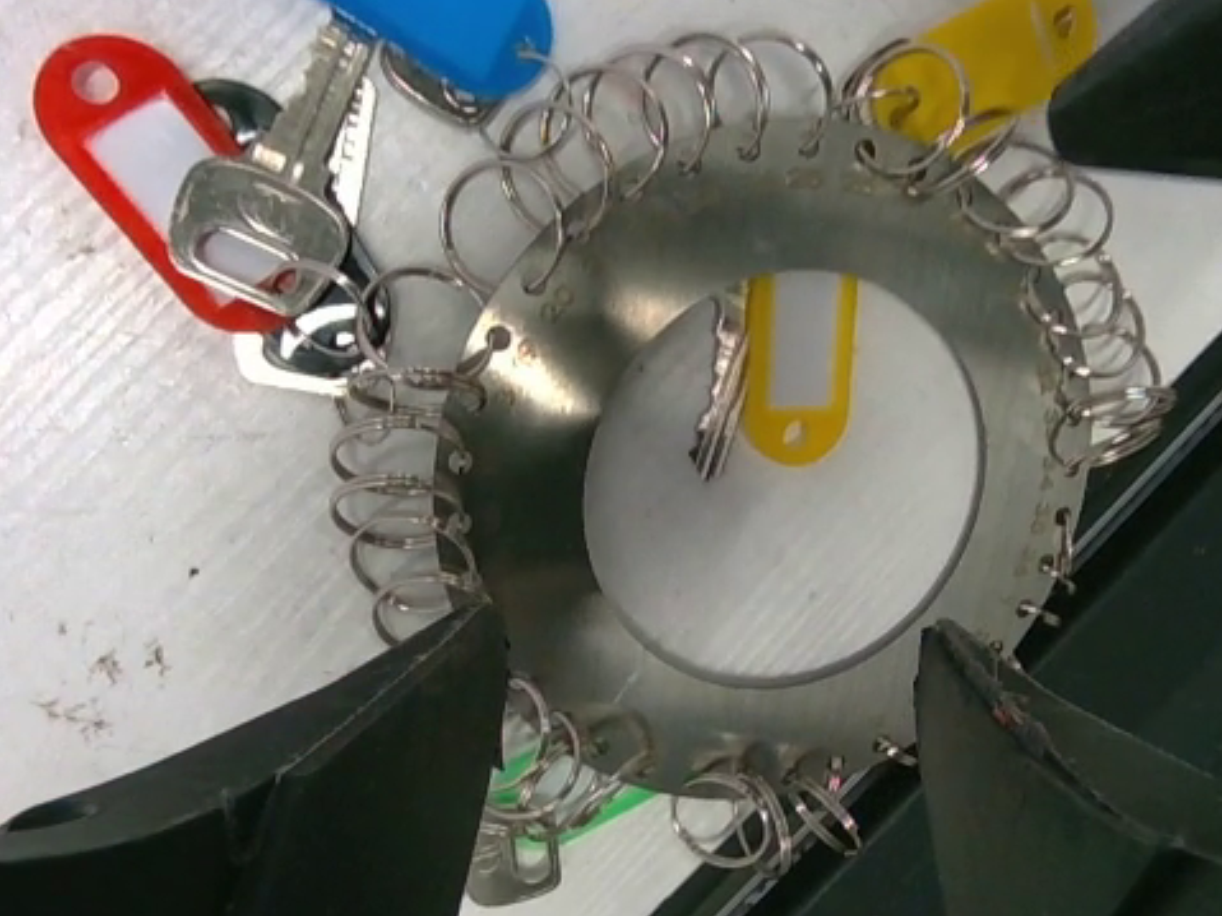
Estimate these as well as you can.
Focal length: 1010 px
<question>Measured horizontally, which side edge of the photo is a shorter distance from the yellow-tagged key at column 799, row 315: right or left?
A: right B: left</question>
<answer>A: right</answer>
<question>Suppose a fan blew on the yellow-tagged key at column 799, row 315 from the side that faces the centre of the picture. Which way would it get pushed, left or right?
A: right B: left</question>
<answer>A: right</answer>
